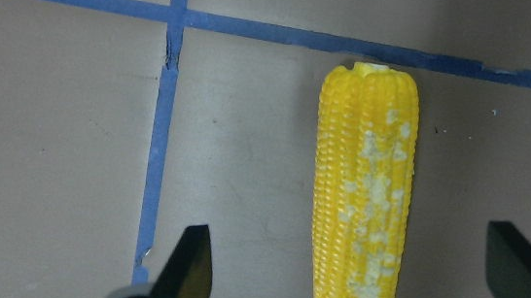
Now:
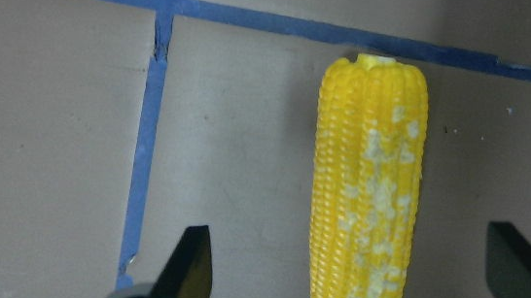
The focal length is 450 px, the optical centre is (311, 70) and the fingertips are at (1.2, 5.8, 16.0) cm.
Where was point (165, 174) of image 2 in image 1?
[178, 173]
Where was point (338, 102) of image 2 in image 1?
[337, 106]
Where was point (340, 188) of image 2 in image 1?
[340, 184]
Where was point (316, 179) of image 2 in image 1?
[317, 175]
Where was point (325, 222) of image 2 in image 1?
[326, 215]
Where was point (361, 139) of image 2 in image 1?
[358, 140]
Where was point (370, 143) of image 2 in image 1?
[366, 143]
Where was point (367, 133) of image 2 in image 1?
[363, 134]
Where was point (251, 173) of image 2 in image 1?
[257, 171]
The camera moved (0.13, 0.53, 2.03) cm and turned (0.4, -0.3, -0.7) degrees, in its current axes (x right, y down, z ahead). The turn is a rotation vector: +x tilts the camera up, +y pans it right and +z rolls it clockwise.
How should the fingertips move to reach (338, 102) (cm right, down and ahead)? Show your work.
Match in image 1: (337, 106)
Lens distortion: small
With the camera's turn undone = (337, 106) rotated by (-0.4, 0.3, 0.7) degrees = (339, 110)
Disparity in y = 110 - 102 = 8 px, too small to triangulate
Depth by eye ~ 19.9 cm
Right of the camera = (x - centre x) * depth / focal length = (338 - 311) * 19.9 / 450 = 1.2 cm
Down from the camera = (y - centre y) * depth / focal length = (102 - 70) * 19.9 / 450 = 1.4 cm
From the fingertips = (right, down, depth) - fingertips = (1.2, 1.4, 19.9) - (1.2, 5.8, 16.0) = (0.0, -4.4, 3.9) cm
Between the fingers? no
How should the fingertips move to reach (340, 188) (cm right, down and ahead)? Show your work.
Match in image 1: (340, 184)
Lens distortion: small
With the camera's turn undone = (340, 184) rotated by (-0.4, 0.3, 0.7) degrees = (341, 188)
Disparity in x = 341 - 340 = 1 px, too small to triangulate
Depth by eye ~ 19.9 cm
Right of the camera = (x - centre x) * depth / focal length = (340 - 311) * 19.9 / 450 = 1.3 cm
Down from the camera = (y - centre y) * depth / focal length = (188 - 70) * 19.9 / 450 = 5.2 cm
From the fingertips = (right, down, depth) - fingertips = (1.3, 5.2, 19.9) - (1.2, 5.8, 16.0) = (0.1, -0.6, 3.9) cm
Between the fingers? no
